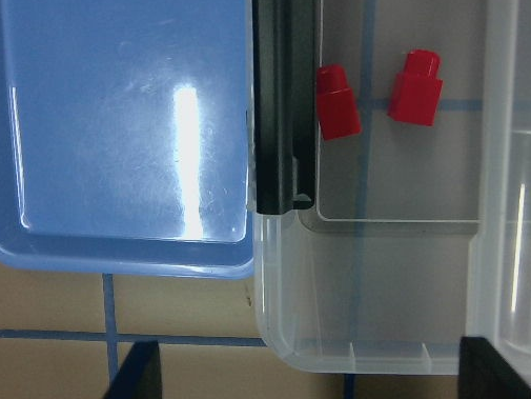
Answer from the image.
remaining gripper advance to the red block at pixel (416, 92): 23.6 cm.
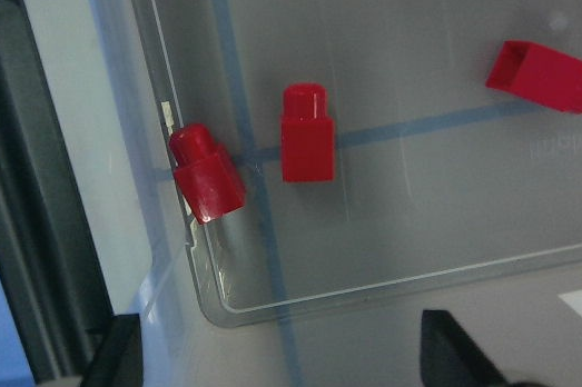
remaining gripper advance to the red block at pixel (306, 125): 14.9 cm.
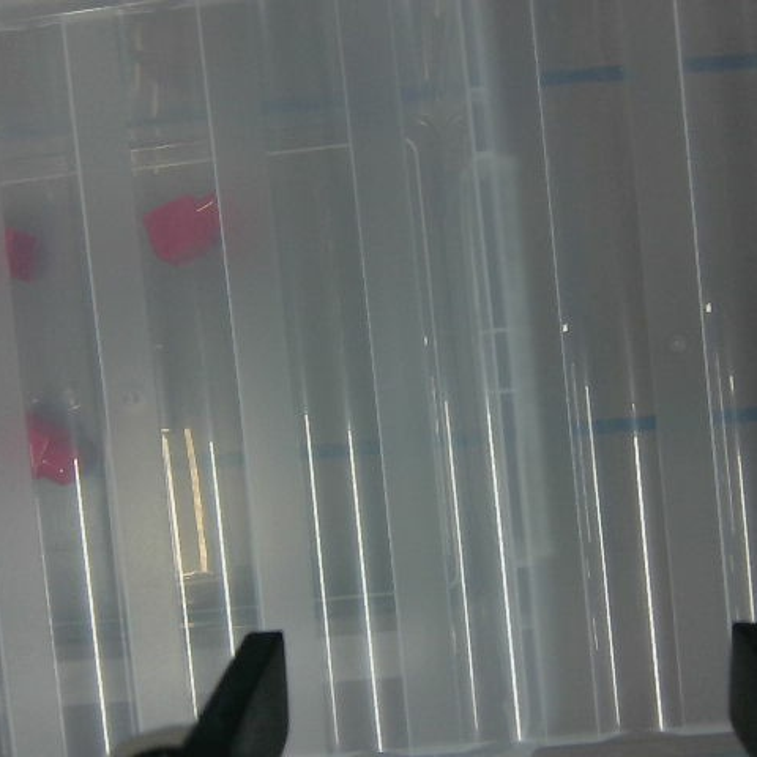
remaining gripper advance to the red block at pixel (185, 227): 35.8 cm.
